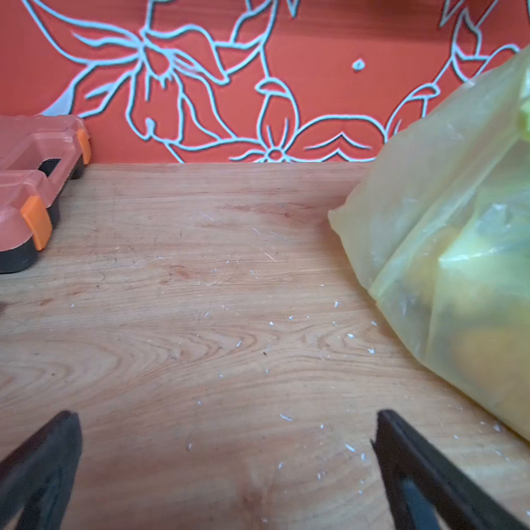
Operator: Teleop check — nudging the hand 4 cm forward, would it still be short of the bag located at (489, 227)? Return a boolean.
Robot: true
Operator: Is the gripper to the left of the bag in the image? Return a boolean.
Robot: true
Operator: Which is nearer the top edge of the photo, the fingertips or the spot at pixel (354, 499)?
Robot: the fingertips
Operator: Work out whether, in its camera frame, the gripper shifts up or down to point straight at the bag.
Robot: up
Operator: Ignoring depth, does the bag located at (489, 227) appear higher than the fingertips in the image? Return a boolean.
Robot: true
